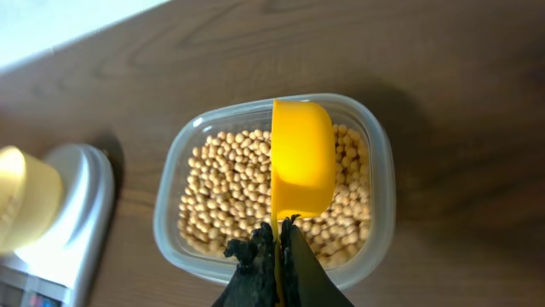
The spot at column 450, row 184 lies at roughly 197 mm from the camera.
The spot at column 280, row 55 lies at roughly 308 mm from the camera.
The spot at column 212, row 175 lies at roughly 215 mm from the camera.
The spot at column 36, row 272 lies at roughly 317 mm from the camera.
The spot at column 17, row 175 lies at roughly 330 mm from the camera.
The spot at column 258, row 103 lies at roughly 200 mm from the camera.
